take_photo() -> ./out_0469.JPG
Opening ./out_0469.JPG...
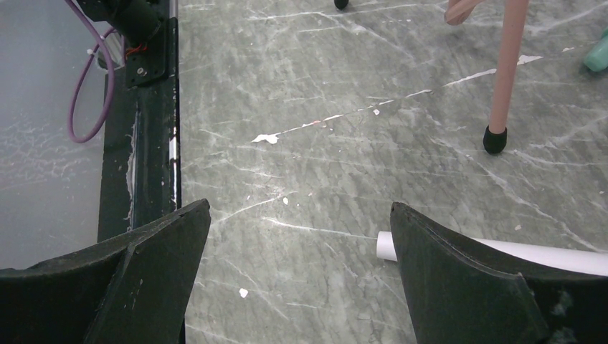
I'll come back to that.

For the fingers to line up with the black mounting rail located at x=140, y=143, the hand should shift 9.1 inches to the left.
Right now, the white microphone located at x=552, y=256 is 8.6 inches from the gripper tips.
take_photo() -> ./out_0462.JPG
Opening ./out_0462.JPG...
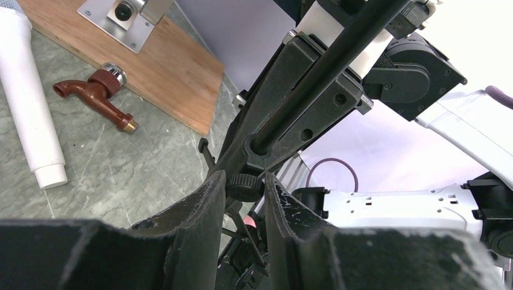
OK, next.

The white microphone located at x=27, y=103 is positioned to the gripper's left.
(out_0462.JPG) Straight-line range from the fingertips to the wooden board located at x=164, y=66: 15.9 inches.
